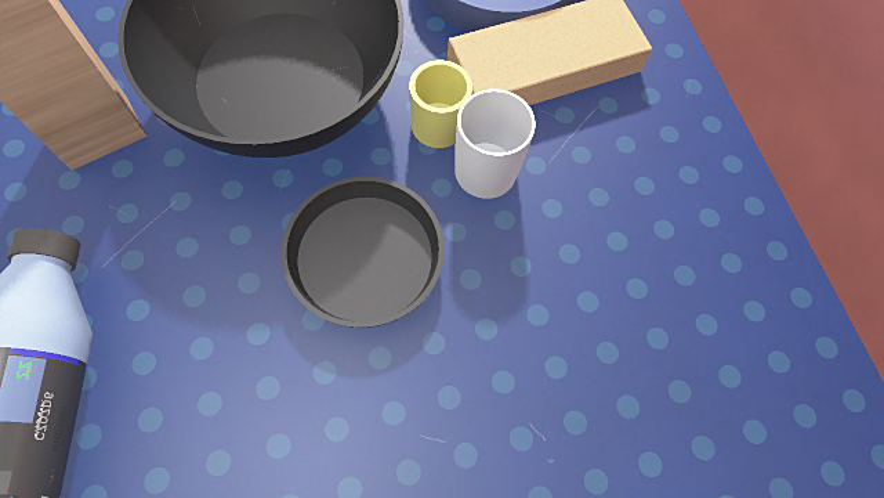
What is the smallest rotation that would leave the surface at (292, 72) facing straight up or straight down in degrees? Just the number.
0
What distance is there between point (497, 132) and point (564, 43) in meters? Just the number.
0.075
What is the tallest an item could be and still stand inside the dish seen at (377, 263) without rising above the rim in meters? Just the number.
0.014
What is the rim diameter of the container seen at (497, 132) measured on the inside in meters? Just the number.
0.038
